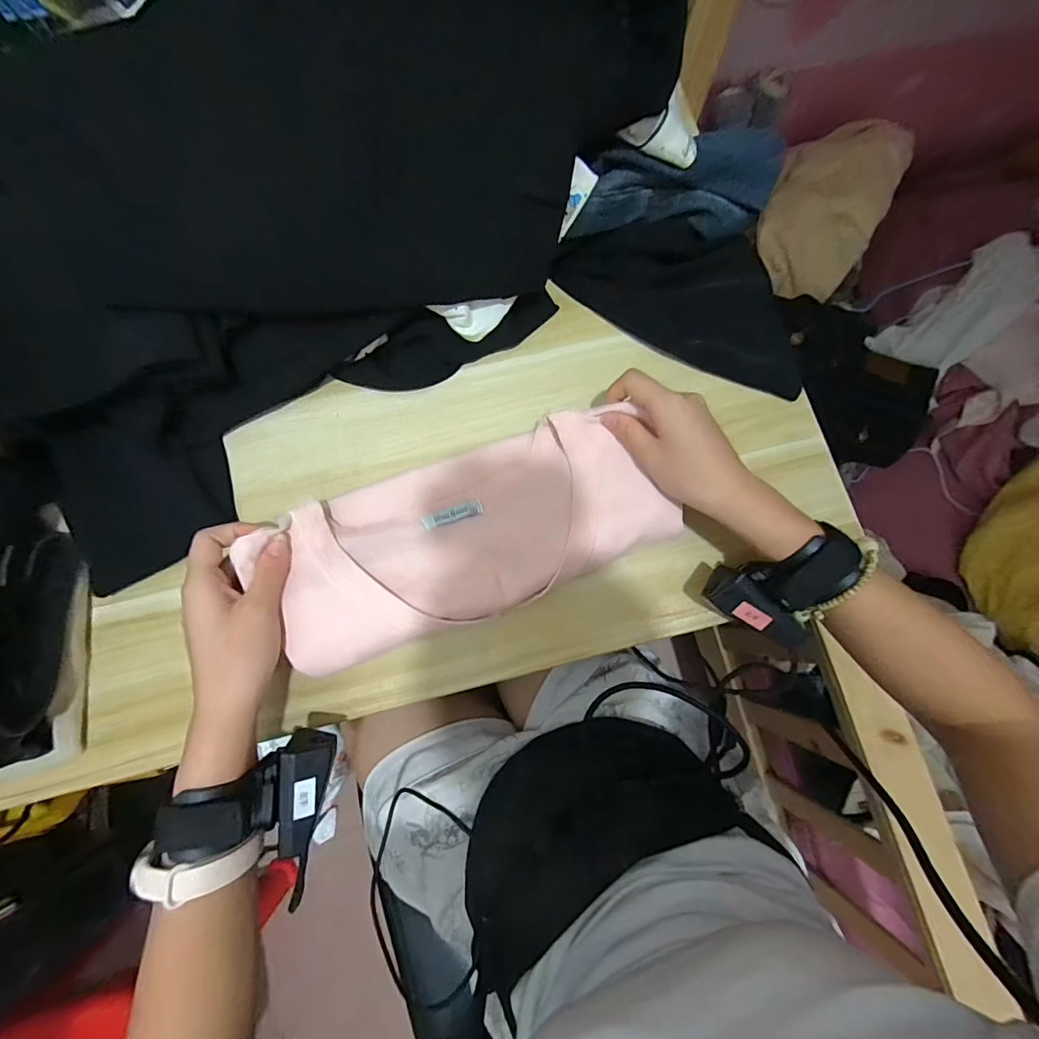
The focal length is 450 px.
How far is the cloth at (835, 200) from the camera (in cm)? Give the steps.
Endpoints: (871, 118), (785, 298)
Actual size ≈ 29.3 cm
Apparent size = √((871 − 785)² + (298 − 118)²) = 199 px
Depth = focal length × actual size / apparent size = 450 × 29.3 / 199 = 66.3 cm
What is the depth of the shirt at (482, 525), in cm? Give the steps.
Endpoints: (284, 651), (680, 508)
Actual size ≈ 32.0 cm
Apparent size = √((680 − 284)² + (651 − 508)²) = 421 px
Depth = focal length × actual size / apparent size = 450 × 32.0 / 421 = 34.2 cm
